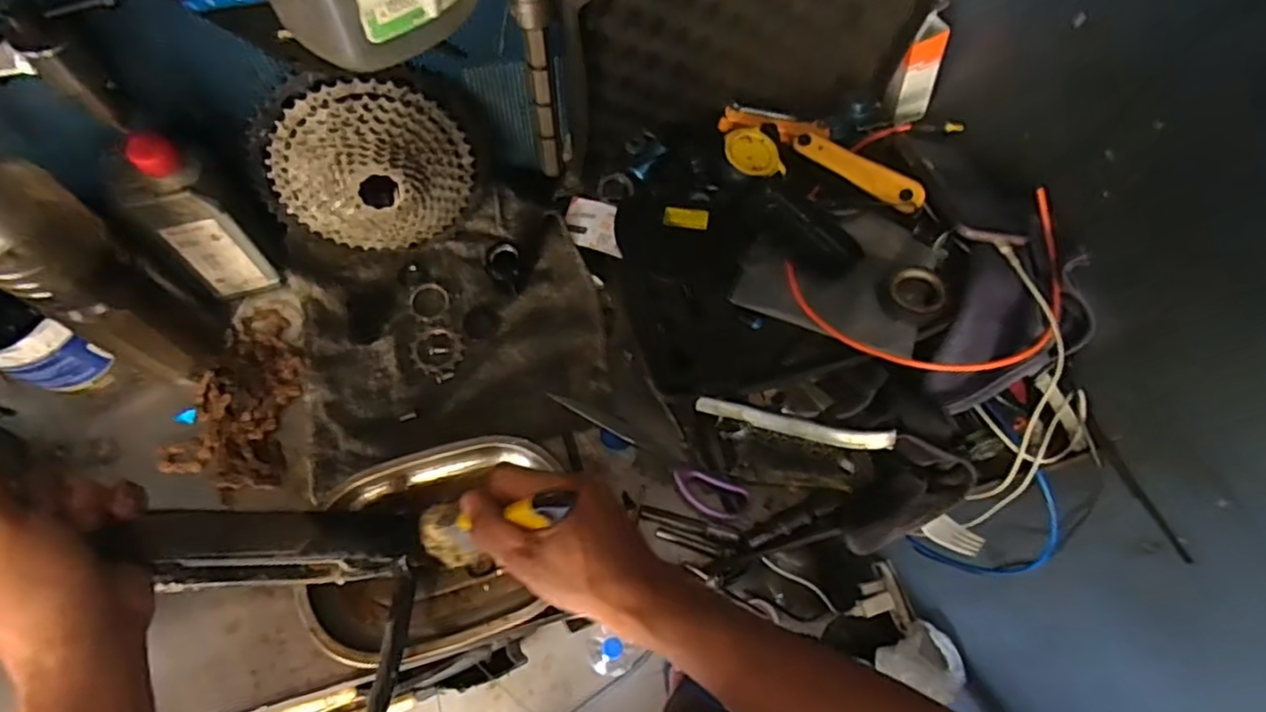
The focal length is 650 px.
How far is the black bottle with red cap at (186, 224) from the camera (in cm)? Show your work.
Edges: (121, 143), (280, 285)
Physical span ~ 17.7 cm
Span in pixels = sqrt((280 - 121)**2 + (285 - 143)**2) = 213 px
Depth = focal length * physical span / span in pixels = 650 * 17.7 / 213 = 54.0 cm
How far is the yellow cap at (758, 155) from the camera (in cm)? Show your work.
Edges: (724, 152), (779, 152)
Physical span ~ 5.2 cm
Span in pixels = 779 - 724 = 55 px
Depth = focal length * physical span / span in pixels = 650 * 5.2 / 55 = 61.5 cm
